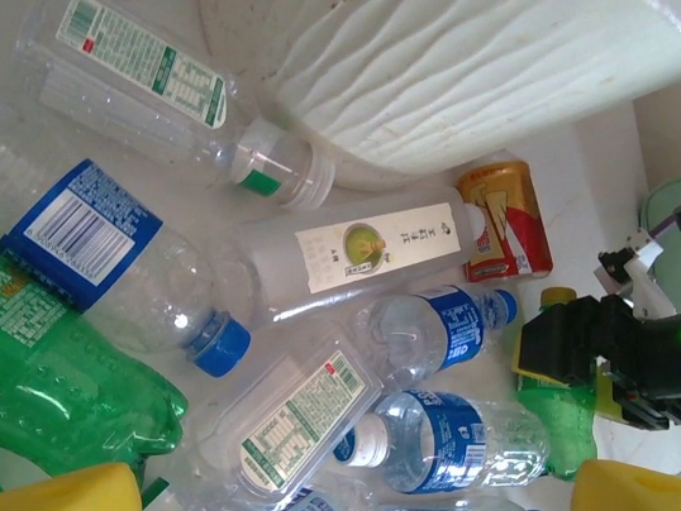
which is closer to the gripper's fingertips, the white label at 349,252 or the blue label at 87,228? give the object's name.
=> The blue label.
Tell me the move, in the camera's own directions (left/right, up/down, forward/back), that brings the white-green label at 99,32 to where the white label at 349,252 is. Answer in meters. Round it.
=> Right: 0.11 m, down: 0.09 m, forward: 0.07 m.
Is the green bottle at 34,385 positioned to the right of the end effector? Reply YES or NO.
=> NO.
